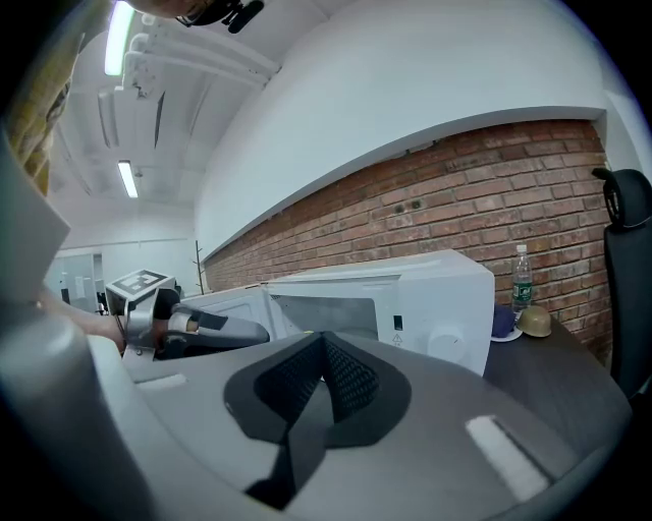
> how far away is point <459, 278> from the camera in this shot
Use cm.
Point <459, 278> sits 11.5 centimetres from the camera.
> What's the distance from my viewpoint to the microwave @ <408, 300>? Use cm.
The distance between the lens and the microwave @ <408, 300> is 14.9 centimetres.
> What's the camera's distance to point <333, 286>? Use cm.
Point <333, 286> appears at a camera distance of 24.9 centimetres.
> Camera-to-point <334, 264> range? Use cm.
The range from the camera to point <334, 264> is 84.8 centimetres.
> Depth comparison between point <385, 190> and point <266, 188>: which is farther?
Comparing point <266, 188> and point <385, 190>, the more distant object is point <266, 188>.
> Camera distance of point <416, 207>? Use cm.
From where the picture was taken, point <416, 207> is about 56.7 centimetres away.
